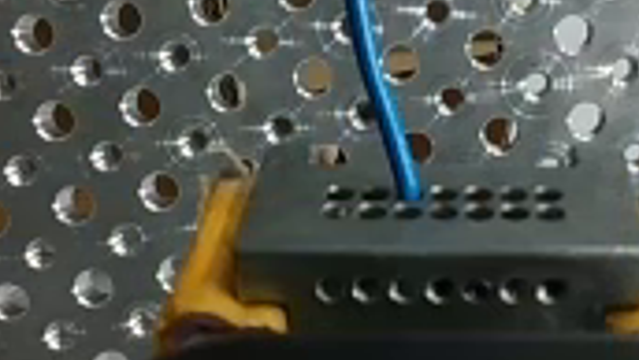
From this vantage point, how far off is the spot at (299, 254)? (Unit: centimeters) Digits only.

11.4

Measure the connector located at (436, 250) to the spot at (98, 53), straight line. (Unit: centimeters) Digits only.

16.5

Find the real distance, not the image one, between the spot at (299, 254) and the spot at (35, 343). (Unit: centimeters) Digits only.

17.6

Report the depth value at the connector located at (436, 250). (Unit: centimeters) Digits only.

11.1

What's the range from the camera to the spot at (79, 302)? (Unit: centimeters) Digits only.

27.2

